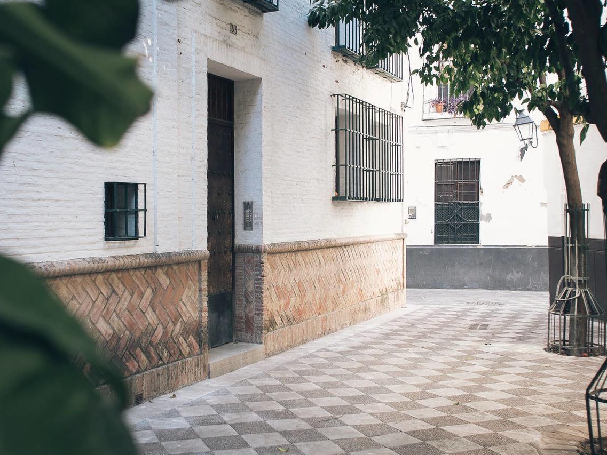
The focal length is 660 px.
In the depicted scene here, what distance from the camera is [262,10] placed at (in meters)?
7.76

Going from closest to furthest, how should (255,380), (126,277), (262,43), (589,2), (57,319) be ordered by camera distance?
(57,319), (589,2), (126,277), (255,380), (262,43)

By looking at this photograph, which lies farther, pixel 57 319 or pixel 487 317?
pixel 487 317

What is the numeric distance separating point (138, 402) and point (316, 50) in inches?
217

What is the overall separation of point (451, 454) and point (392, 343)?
14.0 feet

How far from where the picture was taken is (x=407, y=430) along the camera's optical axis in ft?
17.2

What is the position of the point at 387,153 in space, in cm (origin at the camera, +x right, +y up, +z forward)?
(144, 127, 1144)

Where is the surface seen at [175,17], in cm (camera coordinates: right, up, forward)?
(-123, 202, 633)

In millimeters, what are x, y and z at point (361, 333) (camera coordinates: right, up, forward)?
(841, -1551, 9677)

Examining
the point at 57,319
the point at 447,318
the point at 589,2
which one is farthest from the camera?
the point at 447,318

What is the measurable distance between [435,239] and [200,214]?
10.6 metres

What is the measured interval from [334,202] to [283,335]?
2.46 metres

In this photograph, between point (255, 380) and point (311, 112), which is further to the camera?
point (311, 112)

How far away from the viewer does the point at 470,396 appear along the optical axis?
6273 millimetres

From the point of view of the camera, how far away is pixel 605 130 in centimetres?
435

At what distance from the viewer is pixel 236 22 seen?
24.1ft

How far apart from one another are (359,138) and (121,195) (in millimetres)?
5369

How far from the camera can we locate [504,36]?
20.9 feet

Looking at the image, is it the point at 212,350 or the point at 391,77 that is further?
the point at 391,77

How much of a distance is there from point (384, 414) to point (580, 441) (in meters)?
1.54

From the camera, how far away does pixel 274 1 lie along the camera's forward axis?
7.98 metres

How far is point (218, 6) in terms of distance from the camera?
7.05 meters

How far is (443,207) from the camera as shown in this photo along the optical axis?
16.5 metres
